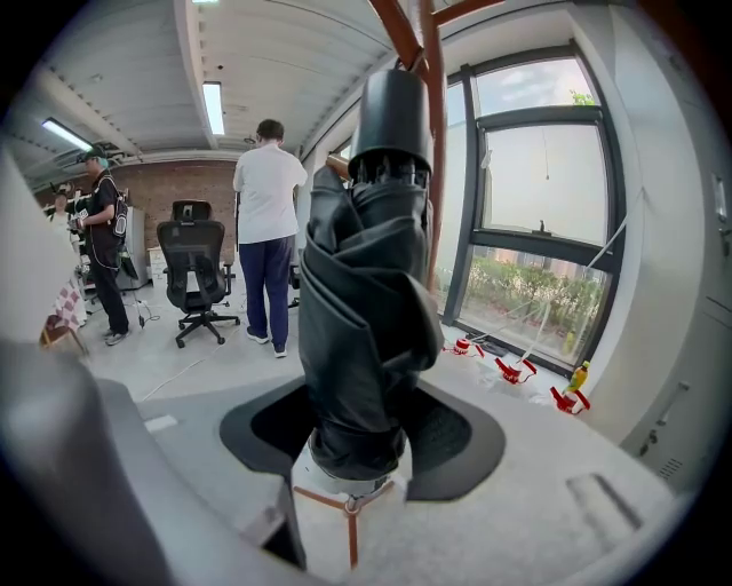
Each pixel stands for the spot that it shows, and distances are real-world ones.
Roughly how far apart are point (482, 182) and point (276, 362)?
6.413 ft

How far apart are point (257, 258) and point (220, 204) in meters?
3.15

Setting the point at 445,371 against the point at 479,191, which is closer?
the point at 445,371

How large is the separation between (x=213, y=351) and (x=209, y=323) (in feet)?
1.00

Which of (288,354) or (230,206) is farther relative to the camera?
(230,206)

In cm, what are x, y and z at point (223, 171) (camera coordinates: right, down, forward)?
(-283.0, -244.7, 253.1)

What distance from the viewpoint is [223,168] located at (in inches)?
98.94

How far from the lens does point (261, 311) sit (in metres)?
1.29

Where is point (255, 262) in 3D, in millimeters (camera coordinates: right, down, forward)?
(-737, -196, 1077)

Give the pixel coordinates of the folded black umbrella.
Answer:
(366, 287)

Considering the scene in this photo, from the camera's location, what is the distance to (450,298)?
1.19 metres

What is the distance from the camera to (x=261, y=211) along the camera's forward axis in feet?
3.15

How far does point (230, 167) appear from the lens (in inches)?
101.50

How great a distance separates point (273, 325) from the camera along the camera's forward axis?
1.22 metres

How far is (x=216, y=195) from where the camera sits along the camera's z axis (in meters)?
2.63

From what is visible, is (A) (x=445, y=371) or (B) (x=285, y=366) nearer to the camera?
(A) (x=445, y=371)

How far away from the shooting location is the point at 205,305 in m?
1.09

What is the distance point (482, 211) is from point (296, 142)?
3659mm
